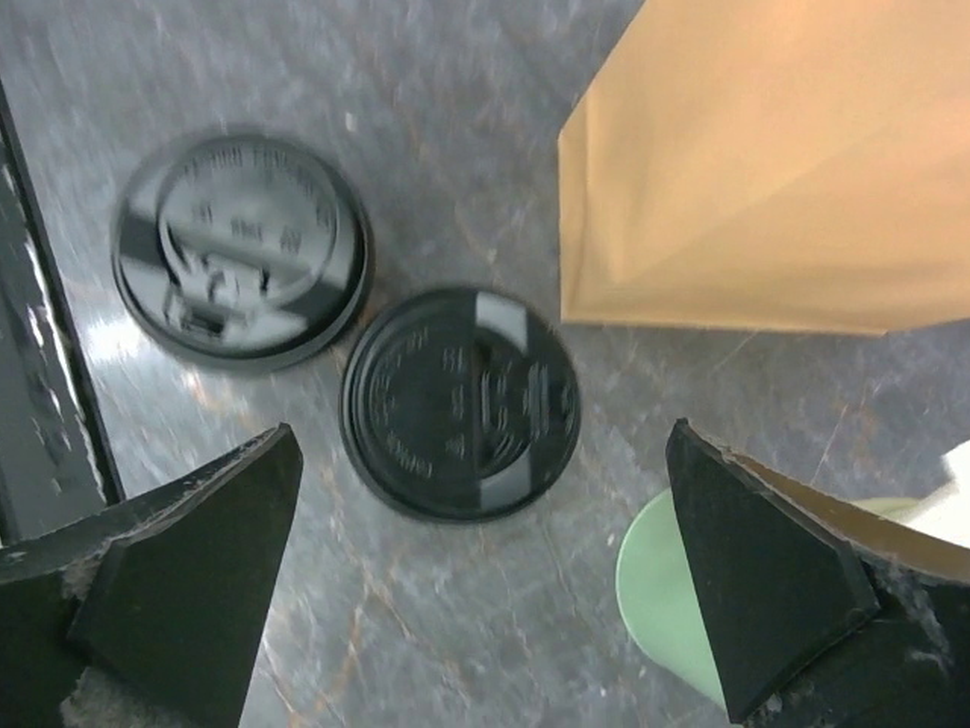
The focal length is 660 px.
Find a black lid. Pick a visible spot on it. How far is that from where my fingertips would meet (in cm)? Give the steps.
Where the fingertips would meet: at (482, 440), depth ~ 15.0 cm
Black lid: at (458, 390), depth ~ 23.4 cm
Ahead = object depth - fingertip depth = 23.4 - 15.0 = 8.4 cm
Right of the fingertips ~ -0.9 cm
Down from the fingertips ~ -0.8 cm
Distance = sqrt(ahead**2 + right**2 + down**2) = sqrt(8.4**2 + (-0.9)**2 + (-0.8)**2) = 8.5 cm
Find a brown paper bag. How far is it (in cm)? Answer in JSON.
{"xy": [847, 163], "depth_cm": 15.6}
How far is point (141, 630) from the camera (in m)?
0.082
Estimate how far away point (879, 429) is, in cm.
40.1
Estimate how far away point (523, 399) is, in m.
0.237
